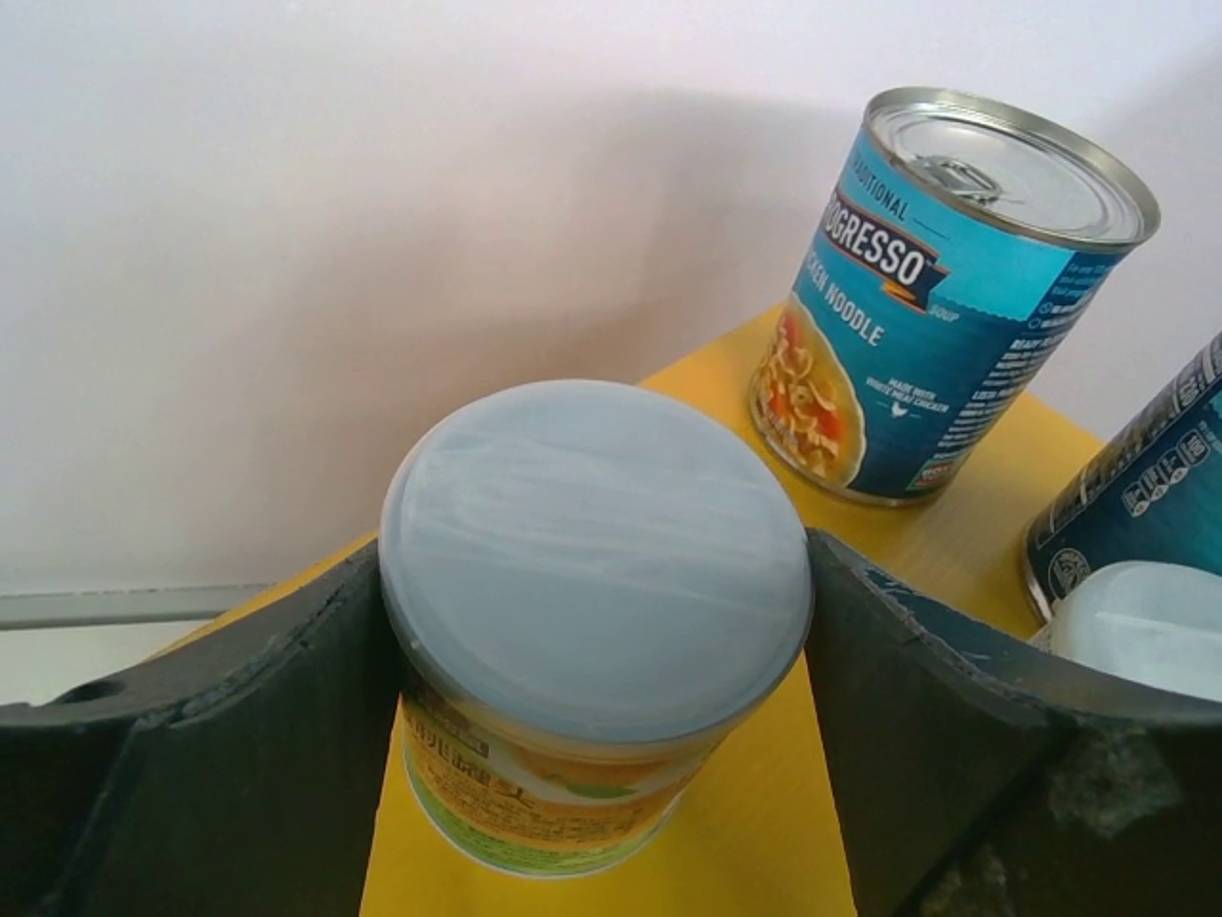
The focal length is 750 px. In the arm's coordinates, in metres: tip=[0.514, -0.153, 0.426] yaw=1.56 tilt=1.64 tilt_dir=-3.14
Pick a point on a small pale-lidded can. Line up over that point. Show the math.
Small pale-lidded can: pixel (600, 593)
Going straight down, the gripper lands at: (605, 552)
Error right in the image ~ -0.004 m
Error up in the image ~ -0.023 m
Image right, in the arm's axes = (cos(yaw), sin(yaw)) = (cos(1.56), sin(1.56)) = (0.011, 1.000)
Image up, in the arm's axes = (-sin(yaw), cos(yaw)) = (-1.000, 0.011)
Move = error right * image right + error up * image up = -0.004 * (0.011, 1.000) + (-0.023) * (-1.000, 0.011) = (0.023, -0.004) m
Target = tip + move = (0.514, -0.153) + (0.023, -0.004) = (0.537, -0.157) m
Length of the move = sqrt(0.023**2 + (-0.004)**2) = 0.023 m
Lined up already (within 0.02 m)? 0.023 >= 0.02, so no
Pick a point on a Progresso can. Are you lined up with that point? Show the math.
Progresso can: pixel (974, 228)
Going straight down, the gripper lands at: (605, 552)
Error right in the image ~ 0.087 m
Error up in the image ~ 0.082 m
Image right, in the arm's axes = (cos(yaw), sin(yaw)) = (cos(1.56), sin(1.56)) = (0.011, 1.000)
Image up, in the arm's axes = (-sin(yaw), cos(yaw)) = (-1.000, 0.011)
Move = error right * image right + error up * image up = 0.087 * (0.011, 1.000) + 0.082 * (-1.000, 0.011) = (-0.081, 0.088) m
Target = tip + move = (0.514, -0.153) + (-0.081, 0.088) = (0.433, -0.065) m
Length of the move = sqrt((-0.081)**2 + 0.088**2) = 0.120 m
Lined up (within 0.02 m)? 0.120 >= 0.02, so no
